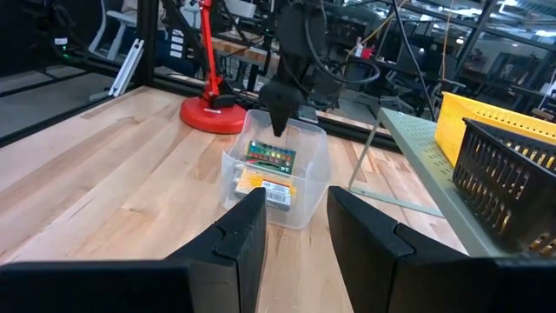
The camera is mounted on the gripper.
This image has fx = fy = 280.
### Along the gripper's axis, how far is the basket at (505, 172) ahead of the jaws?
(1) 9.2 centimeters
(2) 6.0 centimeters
(2) 6.0 centimeters

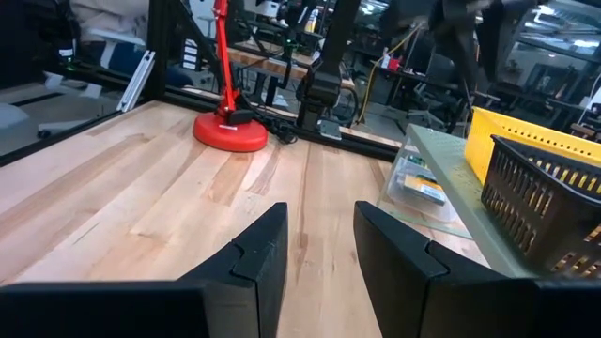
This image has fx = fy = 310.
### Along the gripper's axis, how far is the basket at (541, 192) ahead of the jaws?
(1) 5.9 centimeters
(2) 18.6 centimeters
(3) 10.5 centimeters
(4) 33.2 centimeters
(1) 5.9 centimeters

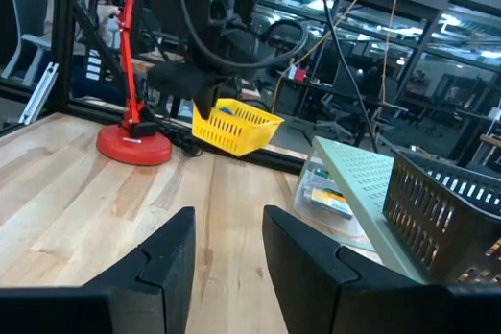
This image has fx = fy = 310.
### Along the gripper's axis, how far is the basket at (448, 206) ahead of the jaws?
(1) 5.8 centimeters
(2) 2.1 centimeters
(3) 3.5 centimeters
(1) 5.8 centimeters

